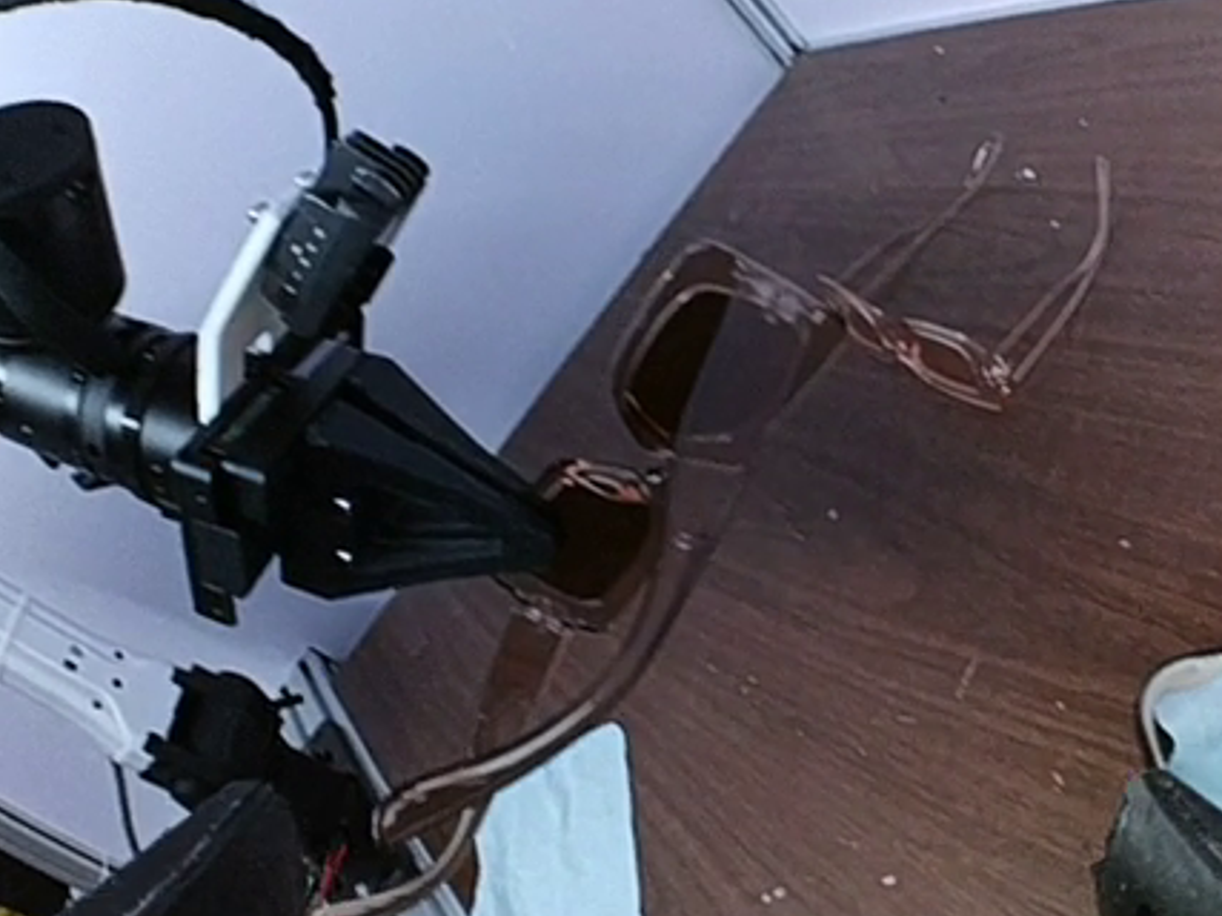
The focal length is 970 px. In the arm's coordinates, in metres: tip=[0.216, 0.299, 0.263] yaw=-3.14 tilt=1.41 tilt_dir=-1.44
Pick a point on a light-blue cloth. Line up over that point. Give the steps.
Light-blue cloth: pixel (559, 905)
Spot straight below the gripper: below the image
Error right in the image ≈ -0.282 m
Error up in the image ≈ 0.130 m
Image right, in the arm's axes = (cos(yaw), sin(yaw)) = (cos(-3.14), sin(-3.14)) = (-1.000, -0.002)
Image up, in the arm's axes = (-sin(yaw), cos(yaw)) = (0.002, -1.000)
Move = error right × image right + error up × image up = -0.282 × (-1.000, -0.002) + 0.130 × (0.002, -1.000) = (0.282, -0.129) m
New position = tip + move = (0.216, 0.299) + (0.282, -0.129) = (0.498, 0.170) m
Distance to move = √(0.282² + (-0.129)²) = 0.310 m
Lined up before moving (within 0.02 m)? 0.310 ≥ 0.02, so no
